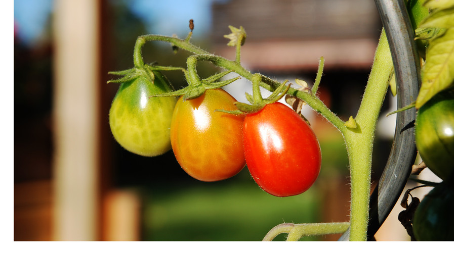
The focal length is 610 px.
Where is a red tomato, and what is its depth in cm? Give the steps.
Position in the image: (281, 150)
Opposite edges: (263, 108), (299, 193)
Size in pixels = sqrt((299 - 263)^2 + (193 - 108)^2) = 92 px
Real size: about 4.6 cm
Depth = focal length * real size / size in pixels = 610 * 4.6 / 92 = 30.5 cm
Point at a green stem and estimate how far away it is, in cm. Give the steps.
Position in the image: (351, 136)
Opposite edges: (148, 35), (371, 148)
Size in pixels = sqrt((371 - 148)^2 + (148 - 35)^2) = 250 px
Real size: about 12.5 cm
Depth = focal length * real size / size in pixels = 610 * 12.5 / 250 = 30.5 cm
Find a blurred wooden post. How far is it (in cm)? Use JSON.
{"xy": [75, 110], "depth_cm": 126.3}
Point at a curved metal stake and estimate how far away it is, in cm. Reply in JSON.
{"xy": [404, 96], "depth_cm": 28.2}
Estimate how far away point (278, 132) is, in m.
0.30
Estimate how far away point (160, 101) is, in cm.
33.8
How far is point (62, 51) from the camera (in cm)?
127.5
